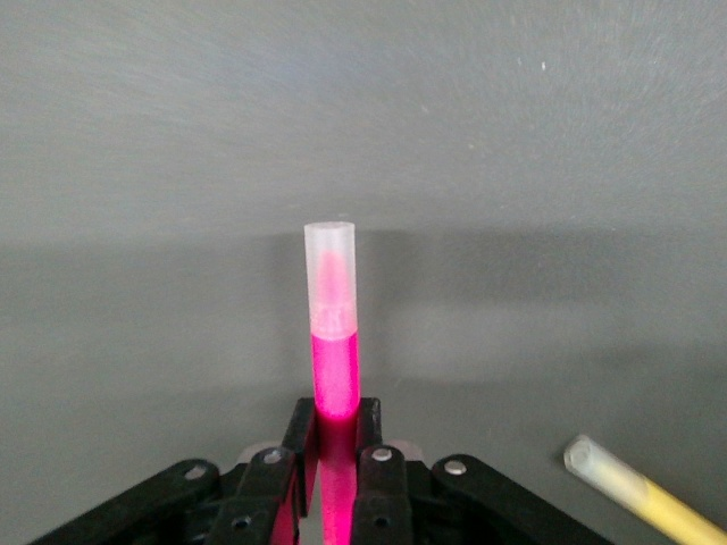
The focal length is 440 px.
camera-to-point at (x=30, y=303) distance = 18 centimetres
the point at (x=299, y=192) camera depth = 17 centimetres
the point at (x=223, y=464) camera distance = 20 centimetres
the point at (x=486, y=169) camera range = 17 centimetres
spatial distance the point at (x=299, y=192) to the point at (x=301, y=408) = 8 centimetres
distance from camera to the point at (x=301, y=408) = 15 centimetres
